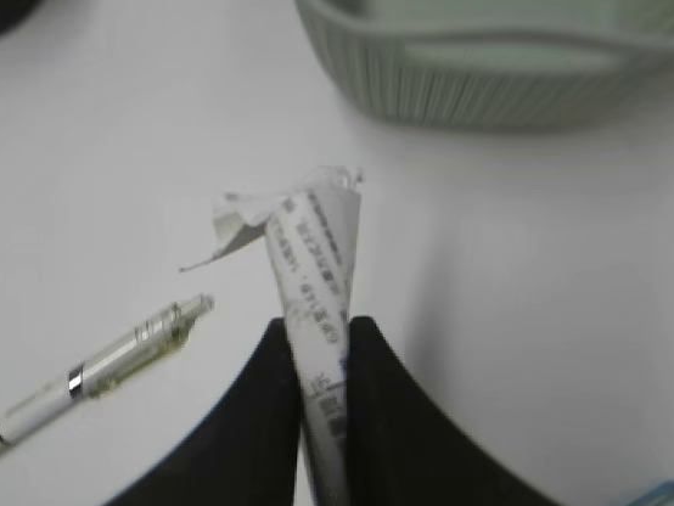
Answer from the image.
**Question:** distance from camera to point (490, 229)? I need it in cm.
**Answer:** 24.5

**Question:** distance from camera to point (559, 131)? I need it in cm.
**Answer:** 24.9

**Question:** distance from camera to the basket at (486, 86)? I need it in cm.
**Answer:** 18.8

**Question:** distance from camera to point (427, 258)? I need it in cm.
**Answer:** 24.4

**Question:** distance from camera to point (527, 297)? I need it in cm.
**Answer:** 24.0

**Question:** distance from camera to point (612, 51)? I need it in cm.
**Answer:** 16.6

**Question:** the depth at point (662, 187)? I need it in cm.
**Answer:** 24.4

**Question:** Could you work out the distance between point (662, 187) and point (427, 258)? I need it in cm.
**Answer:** 9.8

